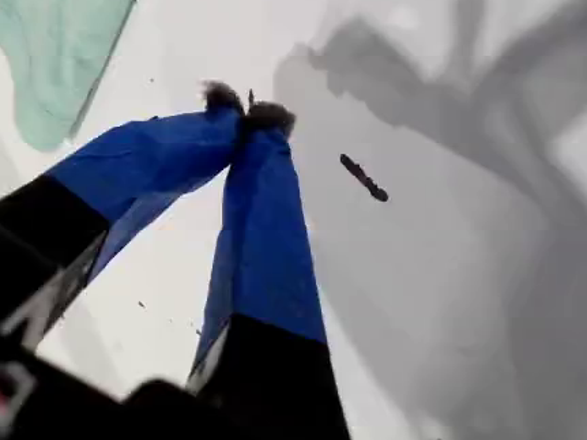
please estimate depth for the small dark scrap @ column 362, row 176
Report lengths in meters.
Approx. 0.196 meters

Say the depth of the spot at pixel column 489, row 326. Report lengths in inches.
Approx. 7.1 inches

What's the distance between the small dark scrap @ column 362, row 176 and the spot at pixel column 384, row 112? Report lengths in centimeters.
Approx. 2.1 centimeters

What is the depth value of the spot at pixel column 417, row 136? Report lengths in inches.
Approx. 7.1 inches

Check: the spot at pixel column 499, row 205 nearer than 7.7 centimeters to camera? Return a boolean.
False

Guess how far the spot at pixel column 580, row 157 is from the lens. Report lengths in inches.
Approx. 6.0 inches

